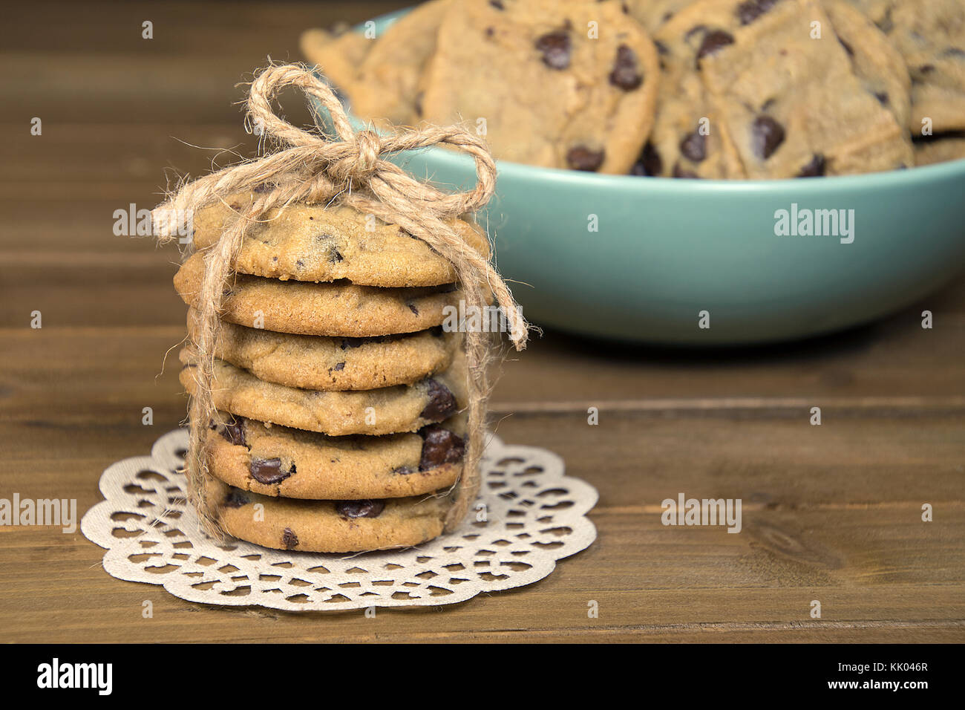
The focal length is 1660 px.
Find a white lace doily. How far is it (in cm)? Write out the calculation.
Position in the image: (343, 580)
Edges: (92, 541), (594, 537)
Apparent size = sqrt((594 - 92)^2 + (541 - 537)^2) = 502 px
Real size: about 11.4 cm
Depth = focal length * real size / apparent size = 1660 * 11.4 / 502 = 37.7 cm
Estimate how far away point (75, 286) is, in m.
0.52
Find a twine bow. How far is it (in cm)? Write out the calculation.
Position in the image: (352, 189)
Edges: (260, 73), (468, 505)
Apparent size = sqrt((468 - 260)^2 + (505 - 73)^2) = 479 px
Real size: about 10.6 cm
Depth = focal length * real size / apparent size = 1660 * 10.6 / 479 = 36.7 cm
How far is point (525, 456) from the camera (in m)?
0.43
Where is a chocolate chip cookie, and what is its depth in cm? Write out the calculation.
Position in the image: (333, 244)
Edges: (194, 230), (486, 253)
Apparent size = sqrt((486 - 194)^2 + (253 - 230)^2) = 293 px
Real size: about 6.3 cm
Depth = focal length * real size / apparent size = 1660 * 6.3 / 293 = 35.7 cm
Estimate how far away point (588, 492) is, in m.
0.41
